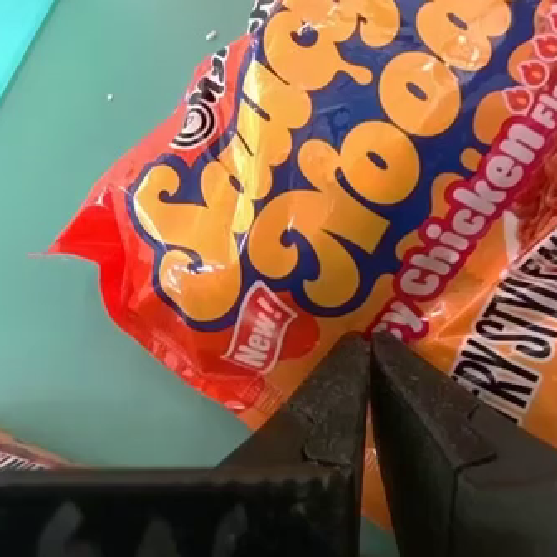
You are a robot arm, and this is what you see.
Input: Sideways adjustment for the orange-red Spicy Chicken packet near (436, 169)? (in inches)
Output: right: 0.4 in
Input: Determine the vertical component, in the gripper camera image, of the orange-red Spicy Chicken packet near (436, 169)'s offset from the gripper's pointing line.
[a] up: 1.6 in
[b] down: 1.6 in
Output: a
